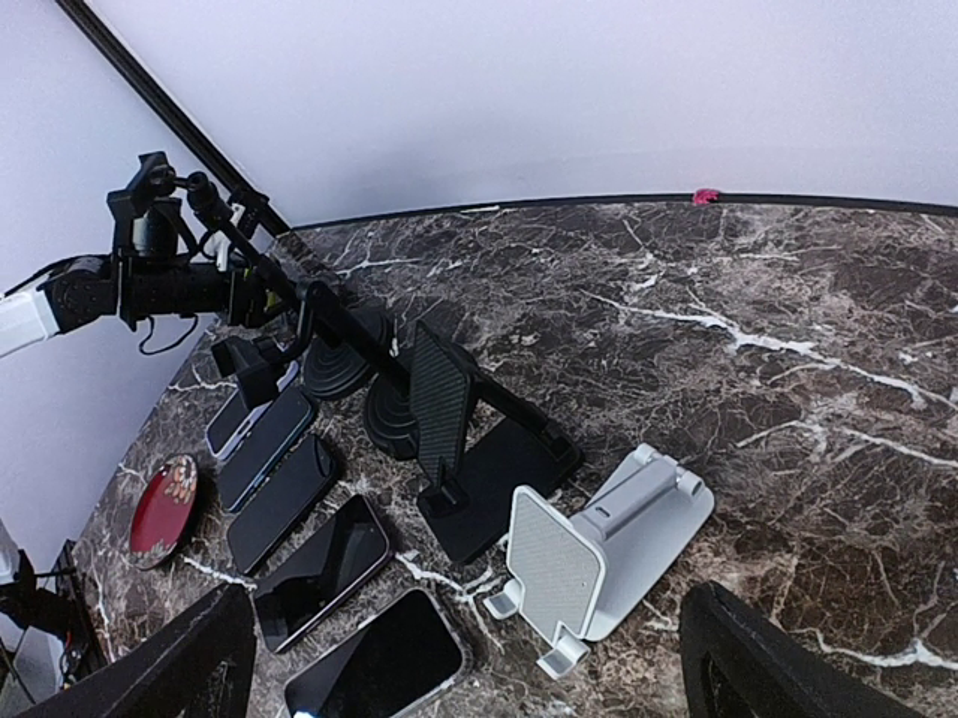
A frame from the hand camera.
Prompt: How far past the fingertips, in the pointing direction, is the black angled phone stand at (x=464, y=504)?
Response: 16.4 centimetres.

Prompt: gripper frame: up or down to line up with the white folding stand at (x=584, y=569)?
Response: Down.

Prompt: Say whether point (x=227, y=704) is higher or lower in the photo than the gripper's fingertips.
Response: Lower.

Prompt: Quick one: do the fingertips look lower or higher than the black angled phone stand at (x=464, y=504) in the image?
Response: Lower.

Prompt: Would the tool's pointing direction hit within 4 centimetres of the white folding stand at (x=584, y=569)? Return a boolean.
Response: False

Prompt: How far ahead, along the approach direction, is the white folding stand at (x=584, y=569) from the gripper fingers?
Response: 9.0 centimetres.

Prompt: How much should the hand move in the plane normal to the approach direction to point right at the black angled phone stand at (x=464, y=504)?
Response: 0.1 centimetres to the left, 11.4 centimetres down.

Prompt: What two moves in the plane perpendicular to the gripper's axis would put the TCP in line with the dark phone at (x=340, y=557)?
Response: 9.8 centimetres to the left, 21.2 centimetres down.

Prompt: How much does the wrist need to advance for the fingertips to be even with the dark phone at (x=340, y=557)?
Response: 20.7 centimetres.

